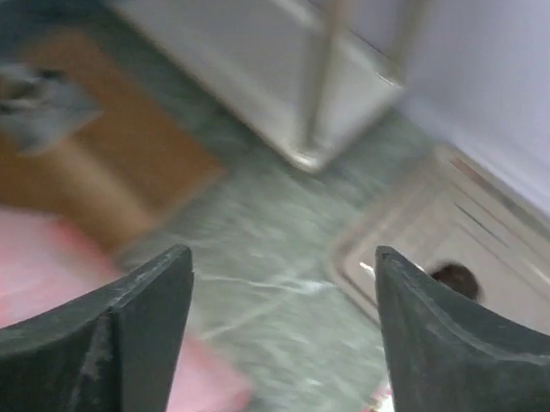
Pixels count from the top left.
In camera coordinates, the spot at pixel (x=94, y=226) has a depth of 0.537 metres.
The distance from the camera to the spot at pixel (x=409, y=75) comes out to 0.587 metres.
As far as I can tell, the spot at pixel (x=291, y=79) is 0.577 metres from the camera.
In the comparison between the spot at pixel (x=115, y=368) and the spot at pixel (x=513, y=239), the closer to the camera is the spot at pixel (x=115, y=368).
The depth of the spot at pixel (x=471, y=128) is 0.567 metres.
The scene depth at the spot at pixel (x=308, y=293) is 0.528 metres.
